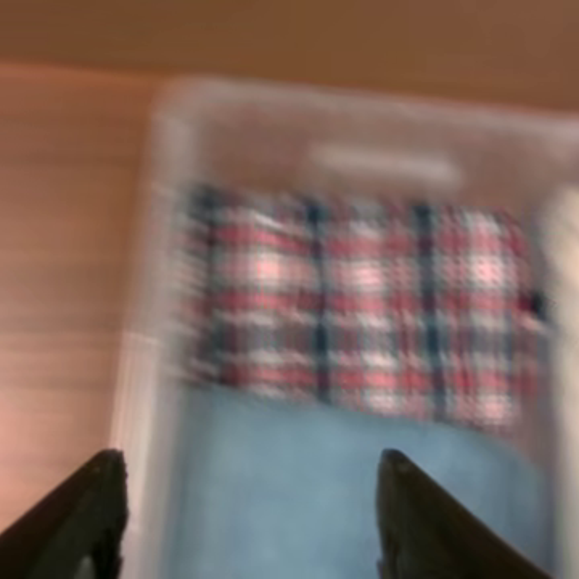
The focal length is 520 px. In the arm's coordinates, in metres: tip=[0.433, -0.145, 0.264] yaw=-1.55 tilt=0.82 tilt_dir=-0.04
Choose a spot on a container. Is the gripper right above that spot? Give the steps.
Container: at (245, 135)
Going straight down, the gripper lands at: (226, 482)
Gap right in the image ≈ 0.004 m
Gap up in the image ≈ 0.200 m
Image right, in the arm's axes = (cos(yaw), sin(yaw)) = (cos(-1.55), sin(-1.55)) = (0.021, -1.000)
Image up, in the arm's axes = (-sin(yaw), cos(yaw)) = (1.000, 0.021)
Move = gap right · image right + gap up · image up = 0.004 · (0.021, -1.000) + 0.200 · (1.000, 0.021) = (0.200, 0.000) m
New position = tip + move = (0.433, -0.145) + (0.200, 0.000) = (0.633, -0.145) m
Distance to move = √(0.200² + 0.000²) = 0.200 m
Lined up (within 0.02 m)? 0.200 ≥ 0.02, so no
